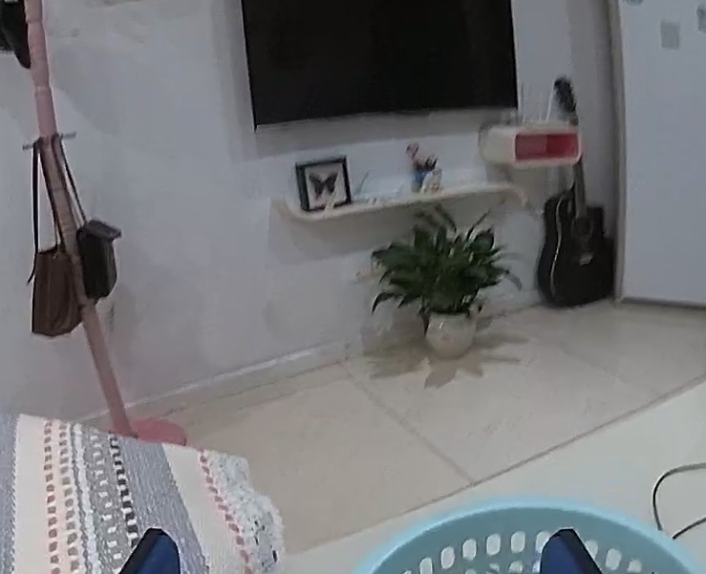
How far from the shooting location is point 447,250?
2.040 m

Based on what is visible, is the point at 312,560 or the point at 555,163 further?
the point at 555,163

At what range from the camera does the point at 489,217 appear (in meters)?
2.359

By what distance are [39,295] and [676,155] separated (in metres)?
2.385

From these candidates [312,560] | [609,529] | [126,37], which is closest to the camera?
[609,529]

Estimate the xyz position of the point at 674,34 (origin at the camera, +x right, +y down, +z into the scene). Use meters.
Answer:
(1.297, -1.111, 2.029)

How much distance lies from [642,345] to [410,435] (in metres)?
1.064

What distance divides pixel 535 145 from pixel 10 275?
195.2 cm

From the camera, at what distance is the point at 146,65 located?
1.703 m

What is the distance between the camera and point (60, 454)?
390mm

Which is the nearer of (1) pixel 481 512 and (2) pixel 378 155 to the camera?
(1) pixel 481 512

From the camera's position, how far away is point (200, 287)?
6.373 ft

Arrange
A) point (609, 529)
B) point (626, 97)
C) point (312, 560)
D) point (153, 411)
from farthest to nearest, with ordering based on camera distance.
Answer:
point (626, 97)
point (153, 411)
point (312, 560)
point (609, 529)

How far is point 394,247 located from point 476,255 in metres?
0.298

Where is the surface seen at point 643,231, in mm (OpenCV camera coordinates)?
(1252, -283, 2350)

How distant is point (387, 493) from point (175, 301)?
0.964m

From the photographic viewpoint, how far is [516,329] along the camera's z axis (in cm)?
234.8

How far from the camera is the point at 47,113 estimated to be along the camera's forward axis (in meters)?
1.415

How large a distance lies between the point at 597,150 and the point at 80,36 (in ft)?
7.113

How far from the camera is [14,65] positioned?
1.513m

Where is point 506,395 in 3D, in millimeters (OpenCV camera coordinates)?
(499, 344, 1844)

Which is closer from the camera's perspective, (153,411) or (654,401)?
(654,401)

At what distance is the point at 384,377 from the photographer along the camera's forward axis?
2.044 m
